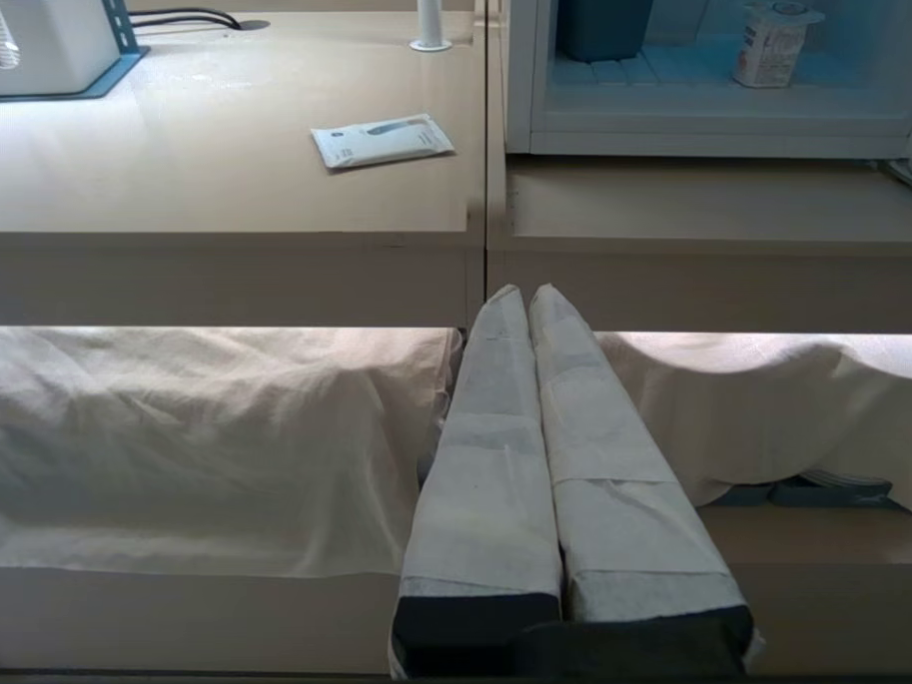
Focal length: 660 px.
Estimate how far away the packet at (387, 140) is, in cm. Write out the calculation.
Actual size ≈ 12.2 cm
Endpoints: (318, 150), (443, 132)
Size in the image = √((443 − 318)² + (150 − 132)²) = 126 px
Depth = focal length × actual size / size in the image = 660 × 12.2 / 126 = 63.9 cm
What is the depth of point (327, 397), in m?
0.800
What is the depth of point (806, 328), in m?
0.577
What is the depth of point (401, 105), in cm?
71.6
